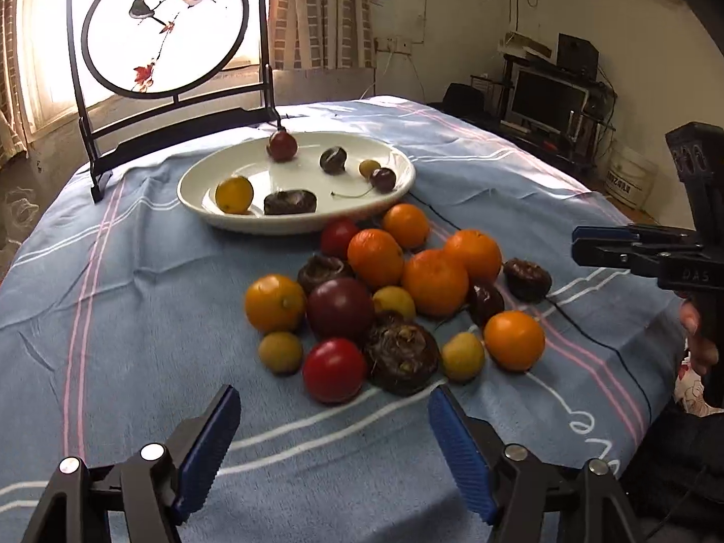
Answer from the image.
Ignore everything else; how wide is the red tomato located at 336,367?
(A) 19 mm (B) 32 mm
B
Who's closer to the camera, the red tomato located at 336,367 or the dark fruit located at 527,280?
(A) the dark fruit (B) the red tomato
B
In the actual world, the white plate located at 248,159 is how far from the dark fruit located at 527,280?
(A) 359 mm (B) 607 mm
A
